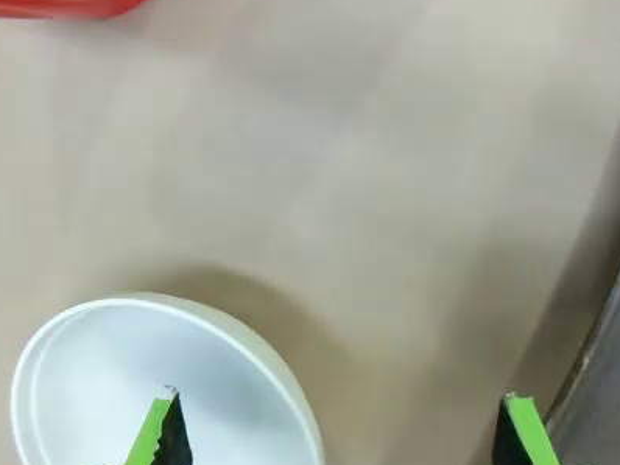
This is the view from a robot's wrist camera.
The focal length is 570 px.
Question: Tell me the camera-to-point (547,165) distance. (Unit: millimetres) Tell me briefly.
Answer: 177 millimeters.

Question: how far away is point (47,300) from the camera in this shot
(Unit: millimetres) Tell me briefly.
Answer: 222 millimeters.

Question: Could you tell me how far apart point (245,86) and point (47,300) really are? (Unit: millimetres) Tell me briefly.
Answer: 123 millimeters or so.

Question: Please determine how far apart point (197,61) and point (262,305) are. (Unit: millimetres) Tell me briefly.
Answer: About 92 millimeters, straight-line.

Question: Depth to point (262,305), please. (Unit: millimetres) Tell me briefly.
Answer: That's 204 millimeters.

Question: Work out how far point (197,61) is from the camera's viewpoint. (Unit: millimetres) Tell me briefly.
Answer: About 195 millimeters.

